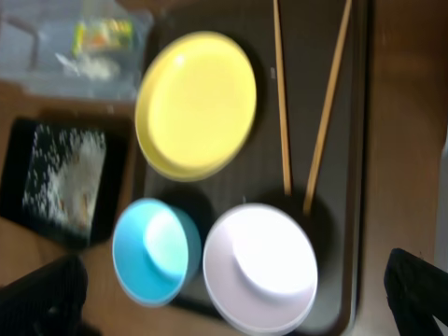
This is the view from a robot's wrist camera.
Estimate how far the black tray near (247, 182) sits to the left or right of the gripper tips. Report lengths in mm. Number only. Positive means right. Answer: 20
Which one's nearer to the gripper jaws — the light blue bowl near (156, 243) or the white bowl near (260, 265)? Answer: white bowl
Along the gripper's pointing direction, would the black tray near (247, 182) lie beyond a 530 millimetres advance? Answer: No.
